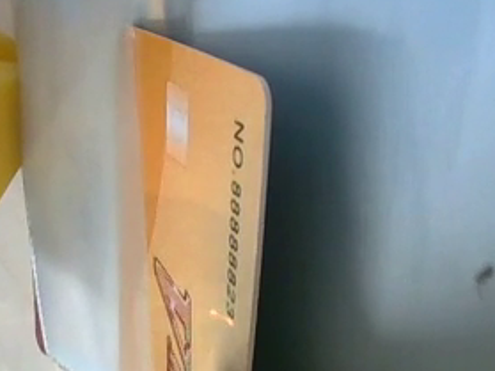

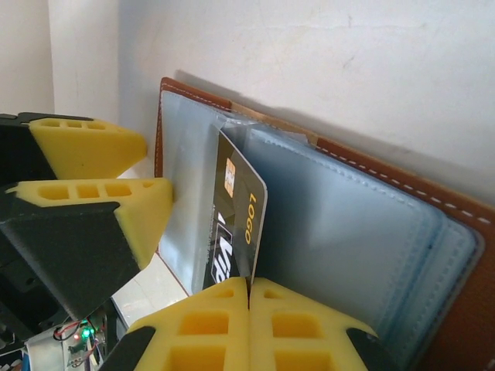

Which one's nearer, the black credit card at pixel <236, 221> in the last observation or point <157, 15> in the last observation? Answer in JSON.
{"estimate": "black credit card at pixel <236, 221> in the last observation"}
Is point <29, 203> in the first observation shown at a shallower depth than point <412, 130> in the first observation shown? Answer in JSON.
{"estimate": false}
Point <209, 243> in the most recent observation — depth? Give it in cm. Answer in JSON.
{"estimate_cm": 12.4}
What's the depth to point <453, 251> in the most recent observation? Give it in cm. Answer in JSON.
{"estimate_cm": 6.0}
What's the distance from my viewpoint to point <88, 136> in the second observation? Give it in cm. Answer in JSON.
{"estimate_cm": 17.7}
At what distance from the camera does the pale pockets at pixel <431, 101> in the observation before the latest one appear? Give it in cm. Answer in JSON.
{"estimate_cm": 8.1}
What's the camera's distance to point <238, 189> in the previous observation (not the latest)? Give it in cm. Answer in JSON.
{"estimate_cm": 9.0}
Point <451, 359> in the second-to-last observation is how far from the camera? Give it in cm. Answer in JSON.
{"estimate_cm": 8.3}
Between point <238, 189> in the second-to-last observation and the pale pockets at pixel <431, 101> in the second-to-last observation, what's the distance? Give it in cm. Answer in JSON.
{"estimate_cm": 2.6}
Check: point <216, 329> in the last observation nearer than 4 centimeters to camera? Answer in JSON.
{"estimate": false}
